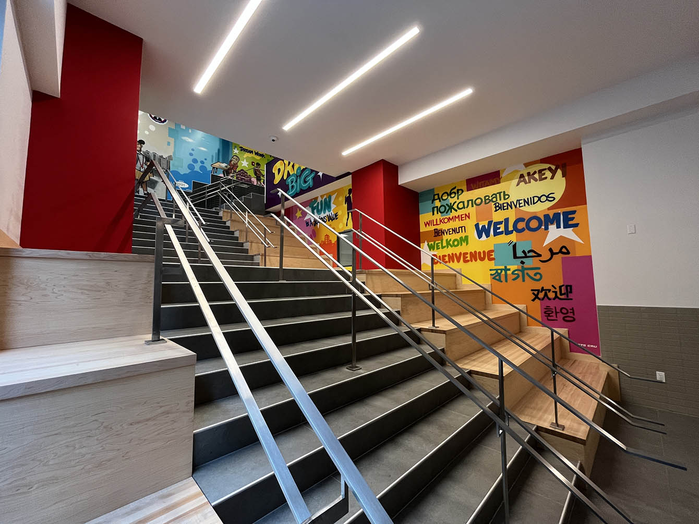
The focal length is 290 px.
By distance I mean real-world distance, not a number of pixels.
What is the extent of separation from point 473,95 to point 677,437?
3.97 metres

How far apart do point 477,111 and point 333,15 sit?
2.21 metres

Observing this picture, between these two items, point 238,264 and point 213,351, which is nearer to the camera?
point 213,351

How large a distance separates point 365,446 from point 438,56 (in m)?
3.41

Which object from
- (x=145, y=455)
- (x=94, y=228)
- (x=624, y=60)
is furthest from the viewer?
(x=624, y=60)

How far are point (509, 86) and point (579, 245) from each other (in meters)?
2.25

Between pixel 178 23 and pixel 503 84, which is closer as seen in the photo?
pixel 178 23

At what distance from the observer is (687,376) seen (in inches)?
118

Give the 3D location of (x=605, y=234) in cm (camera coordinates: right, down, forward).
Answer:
(315, -34, 355)

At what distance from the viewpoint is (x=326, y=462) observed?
1.40 m

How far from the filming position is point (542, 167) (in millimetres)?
4262

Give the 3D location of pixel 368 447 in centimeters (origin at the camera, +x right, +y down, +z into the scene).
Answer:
(10, 104, 162)

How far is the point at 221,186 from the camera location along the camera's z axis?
6.80 m

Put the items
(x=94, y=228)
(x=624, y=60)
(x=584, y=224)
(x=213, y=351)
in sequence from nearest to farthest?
(x=213, y=351) < (x=94, y=228) < (x=624, y=60) < (x=584, y=224)

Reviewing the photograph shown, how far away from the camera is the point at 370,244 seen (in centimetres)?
529

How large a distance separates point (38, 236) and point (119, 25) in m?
1.97

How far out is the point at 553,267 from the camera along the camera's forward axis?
4055 millimetres

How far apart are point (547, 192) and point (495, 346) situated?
7.98 feet

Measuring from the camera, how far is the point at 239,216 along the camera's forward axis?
521 centimetres

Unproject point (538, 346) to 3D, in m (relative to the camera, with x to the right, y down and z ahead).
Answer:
(2.33, 1.04, 3.55)

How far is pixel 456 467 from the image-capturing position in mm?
1761

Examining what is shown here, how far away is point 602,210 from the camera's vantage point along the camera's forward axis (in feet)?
11.8

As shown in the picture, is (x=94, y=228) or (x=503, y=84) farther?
(x=503, y=84)
